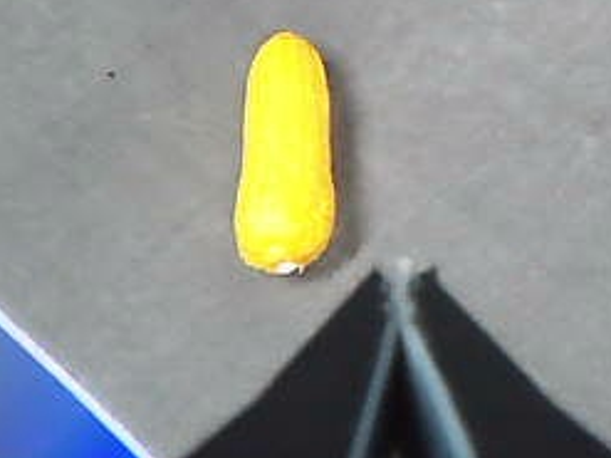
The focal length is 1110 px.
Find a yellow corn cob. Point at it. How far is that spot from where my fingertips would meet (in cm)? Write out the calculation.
Where the fingertips would meet: at (407, 295), depth ≈ 13.4 cm
Yellow corn cob: at (285, 169), depth ≈ 51.4 cm
Ahead = object depth - fingertip depth = 51.4 - 13.4 = 38.0 cm
Right of the fingertips ≈ -5.6 cm
Down from the fingertips ≈ 1.5 cm
Distance = sqrt(ahead^2 + right^2 + down^2) = sqrt(38.0^2 + (-5.6)^2 + 1.5^2) = 38.4 cm
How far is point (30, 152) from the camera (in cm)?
56.6
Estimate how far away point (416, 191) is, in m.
0.55
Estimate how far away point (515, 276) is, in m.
0.53
